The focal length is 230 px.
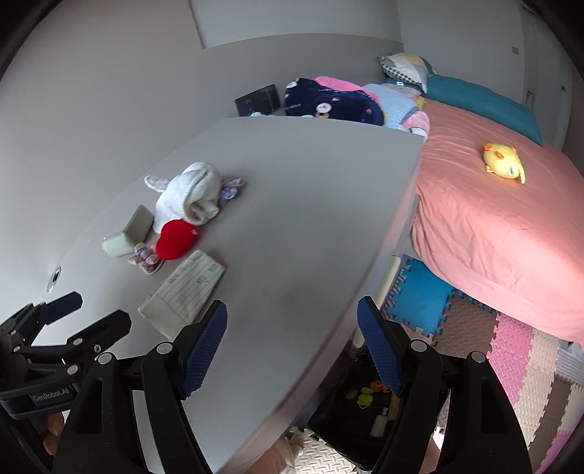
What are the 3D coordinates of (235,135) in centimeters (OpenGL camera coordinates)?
(-11.3, 22.0, -40.1)

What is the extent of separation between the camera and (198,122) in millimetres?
467

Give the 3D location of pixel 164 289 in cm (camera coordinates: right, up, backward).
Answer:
(-9.8, -3.4, -15.1)

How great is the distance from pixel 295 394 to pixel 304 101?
668mm

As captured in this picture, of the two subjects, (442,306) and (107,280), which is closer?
(107,280)

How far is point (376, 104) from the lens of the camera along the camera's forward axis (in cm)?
49.2

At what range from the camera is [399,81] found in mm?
1227

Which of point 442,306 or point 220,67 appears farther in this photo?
point 442,306

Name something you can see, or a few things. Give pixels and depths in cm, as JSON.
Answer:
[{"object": "floor-level black bin", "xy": [368, 416], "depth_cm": 57.1}]

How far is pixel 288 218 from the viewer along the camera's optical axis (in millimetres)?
217

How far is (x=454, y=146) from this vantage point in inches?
28.78

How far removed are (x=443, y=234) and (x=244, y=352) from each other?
2.537ft

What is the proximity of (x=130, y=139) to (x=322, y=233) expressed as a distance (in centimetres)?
45.7

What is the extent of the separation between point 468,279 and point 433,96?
4.480 feet

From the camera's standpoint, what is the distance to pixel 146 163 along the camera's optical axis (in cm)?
40.4

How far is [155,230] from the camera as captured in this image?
24.9 cm

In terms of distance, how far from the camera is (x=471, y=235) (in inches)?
22.87

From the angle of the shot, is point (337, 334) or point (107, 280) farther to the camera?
point (107, 280)
